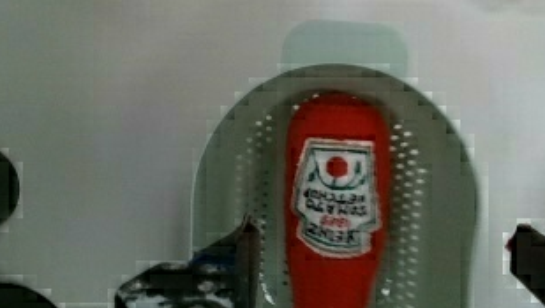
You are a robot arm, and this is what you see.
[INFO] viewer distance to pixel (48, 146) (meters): 0.378
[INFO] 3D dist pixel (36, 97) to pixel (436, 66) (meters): 0.279
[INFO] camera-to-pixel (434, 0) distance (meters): 0.381
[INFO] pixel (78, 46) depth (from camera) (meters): 0.378
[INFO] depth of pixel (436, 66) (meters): 0.379
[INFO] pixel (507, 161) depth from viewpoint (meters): 0.379
